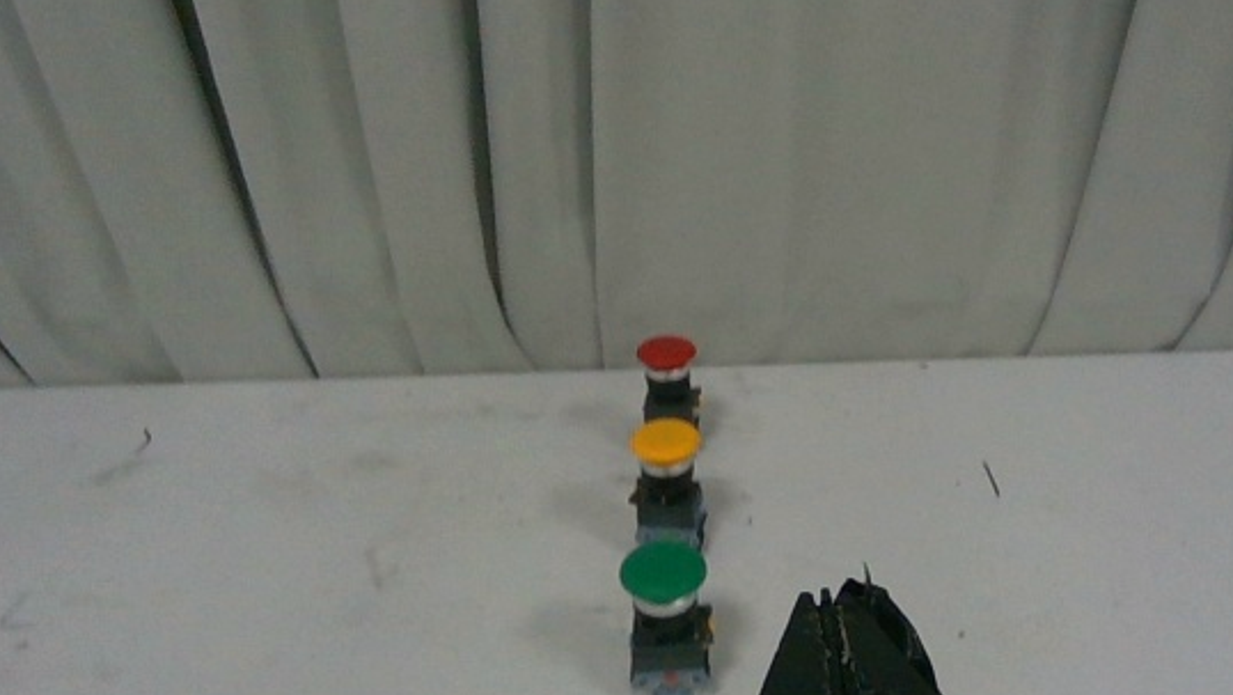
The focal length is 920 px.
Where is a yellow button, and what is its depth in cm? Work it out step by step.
Location: (665, 441)
Opposite edges: (631, 442), (700, 442)
Apparent size = 700 - 631 = 69 px
Physical size: about 3.7 cm
Depth = focal length * physical size / apparent size = 920 * 3.7 / 69 = 49.3 cm
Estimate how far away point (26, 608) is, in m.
0.497
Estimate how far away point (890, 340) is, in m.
0.700
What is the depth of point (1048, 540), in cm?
52.2
